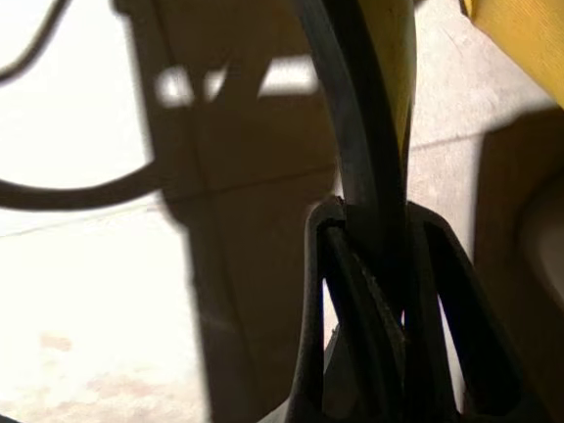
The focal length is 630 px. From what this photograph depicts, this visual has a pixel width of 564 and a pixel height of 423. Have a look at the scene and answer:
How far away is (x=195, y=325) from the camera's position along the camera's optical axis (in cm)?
43.8

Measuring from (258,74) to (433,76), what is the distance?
101 mm

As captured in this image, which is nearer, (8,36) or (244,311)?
(8,36)

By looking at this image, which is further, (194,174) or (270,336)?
(270,336)

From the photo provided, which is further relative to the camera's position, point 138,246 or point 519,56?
point 138,246

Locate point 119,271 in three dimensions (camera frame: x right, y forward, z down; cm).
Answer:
(-9.9, 40.0, 3.8)

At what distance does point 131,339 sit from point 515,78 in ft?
0.977

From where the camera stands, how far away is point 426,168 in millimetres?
401

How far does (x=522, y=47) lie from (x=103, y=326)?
0.996ft

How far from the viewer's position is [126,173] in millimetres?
363

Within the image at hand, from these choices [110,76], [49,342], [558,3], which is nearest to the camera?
[558,3]

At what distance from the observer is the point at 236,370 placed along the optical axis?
0.470 metres

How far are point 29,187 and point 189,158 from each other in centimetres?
8.6

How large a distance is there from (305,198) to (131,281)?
0.397ft

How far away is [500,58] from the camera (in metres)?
0.365

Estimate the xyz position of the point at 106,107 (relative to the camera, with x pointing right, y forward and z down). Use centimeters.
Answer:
(-8.9, 33.9, -5.3)

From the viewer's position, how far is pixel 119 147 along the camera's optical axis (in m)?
0.353

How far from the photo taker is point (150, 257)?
0.399 metres

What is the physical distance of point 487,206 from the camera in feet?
1.395

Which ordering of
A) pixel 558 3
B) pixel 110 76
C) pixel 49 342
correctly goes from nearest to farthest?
pixel 558 3
pixel 110 76
pixel 49 342

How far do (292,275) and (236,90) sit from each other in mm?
138

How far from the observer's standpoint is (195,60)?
0.334m

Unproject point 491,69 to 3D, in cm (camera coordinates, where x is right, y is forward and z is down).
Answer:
(12.2, 36.7, -8.3)
